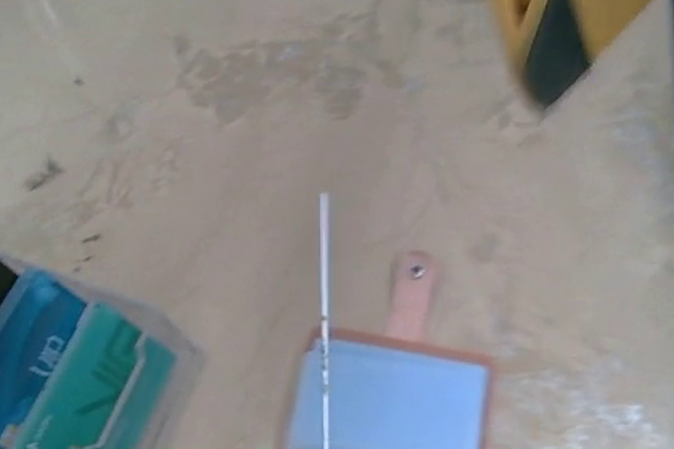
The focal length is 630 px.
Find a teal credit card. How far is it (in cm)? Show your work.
Position in the image: (87, 422)
Endpoints: (49, 379), (145, 428)
Apparent span = √((145 - 49)² + (428 - 379)²) = 108 px
Physical span ≈ 5.5 cm
Distance from the camera = focal length · physical span / apparent span = 630 · 5.5 / 108 = 32.1 cm
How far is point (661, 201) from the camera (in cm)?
40.9
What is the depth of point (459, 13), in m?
0.521
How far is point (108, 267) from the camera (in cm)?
40.2
